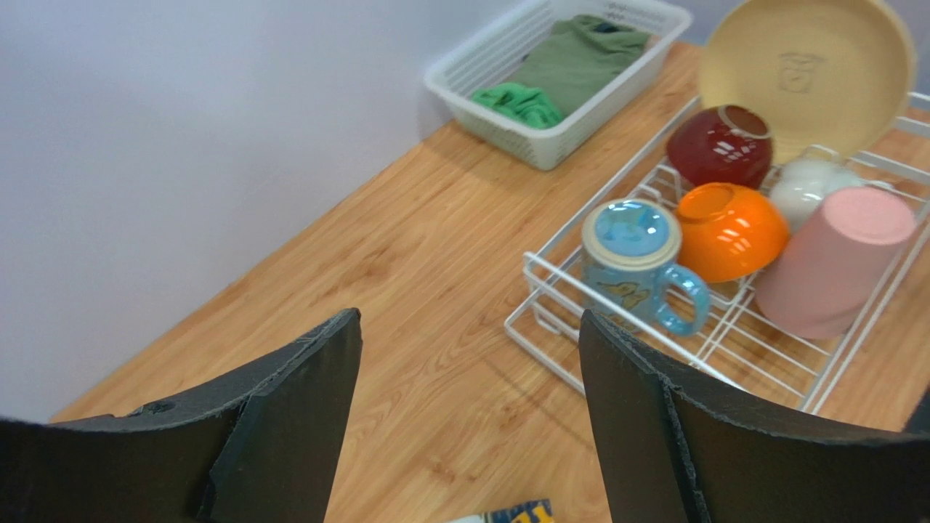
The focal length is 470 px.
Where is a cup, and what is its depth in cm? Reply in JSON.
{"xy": [815, 288], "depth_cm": 40.5}
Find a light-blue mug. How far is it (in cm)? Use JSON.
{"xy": [631, 231], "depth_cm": 41.4}
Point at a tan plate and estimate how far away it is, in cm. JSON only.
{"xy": [809, 60], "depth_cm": 48.8}
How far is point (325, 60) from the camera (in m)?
0.61
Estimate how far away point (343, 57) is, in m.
0.62
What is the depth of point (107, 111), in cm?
47.9
